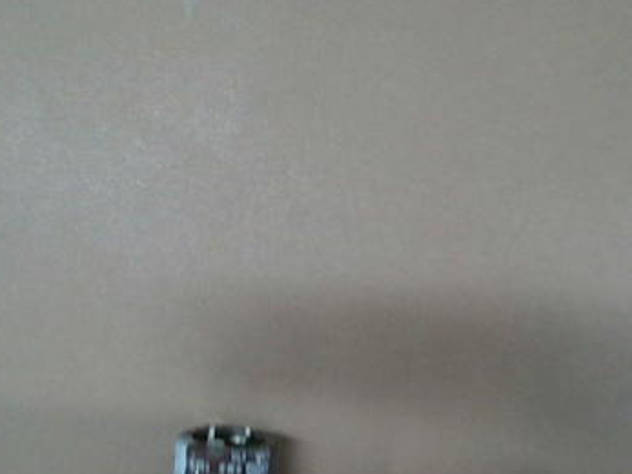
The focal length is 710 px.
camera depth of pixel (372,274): 21.8 centimeters.
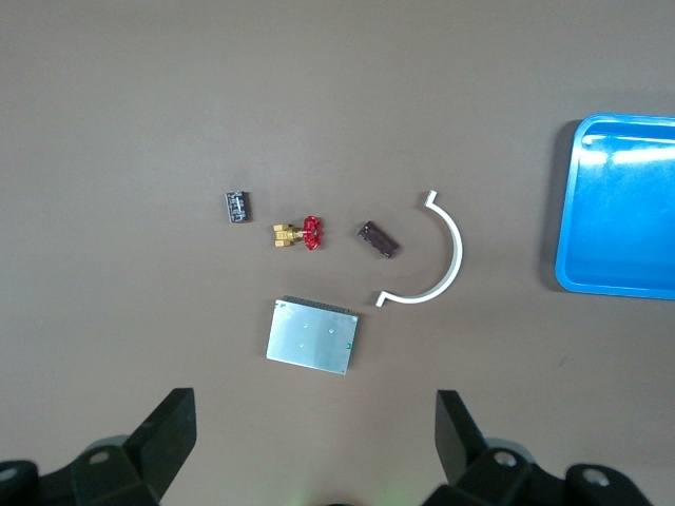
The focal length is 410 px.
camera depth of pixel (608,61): 60.0 centimeters.
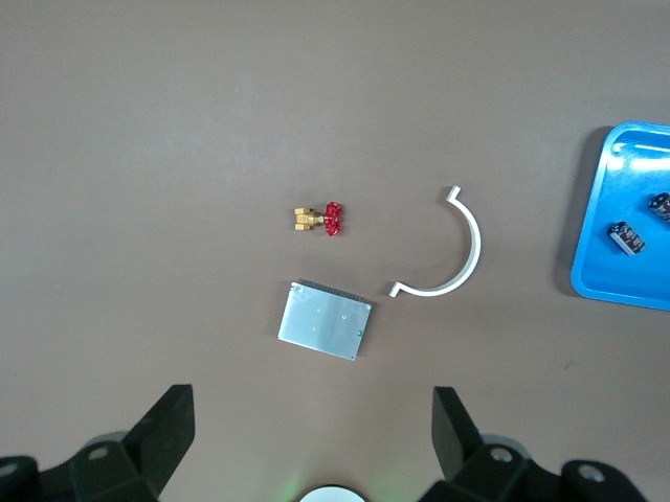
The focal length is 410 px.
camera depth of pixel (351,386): 69.8 centimeters.
